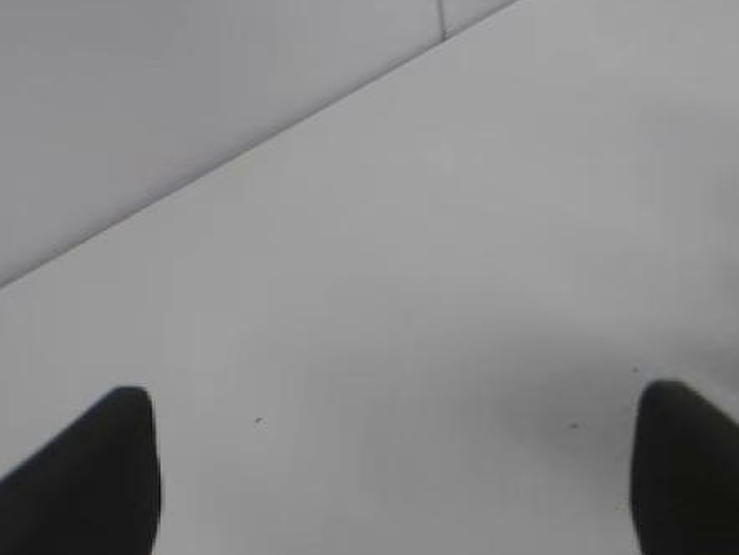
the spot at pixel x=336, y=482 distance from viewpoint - 27.0 centimeters
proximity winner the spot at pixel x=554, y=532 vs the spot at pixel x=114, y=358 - the spot at pixel x=554, y=532
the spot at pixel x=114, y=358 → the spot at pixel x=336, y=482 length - 12.1 centimeters
